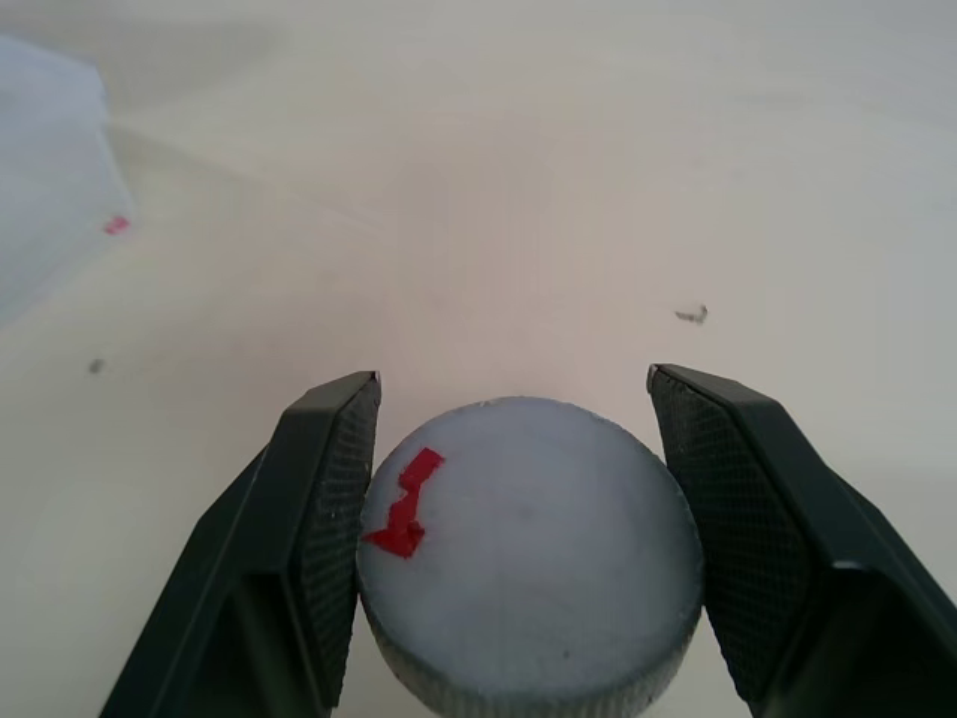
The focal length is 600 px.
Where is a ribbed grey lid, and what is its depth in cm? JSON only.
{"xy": [543, 597], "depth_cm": 6.9}
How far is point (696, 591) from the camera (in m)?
0.072
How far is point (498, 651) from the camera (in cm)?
6.5
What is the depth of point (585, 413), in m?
0.089
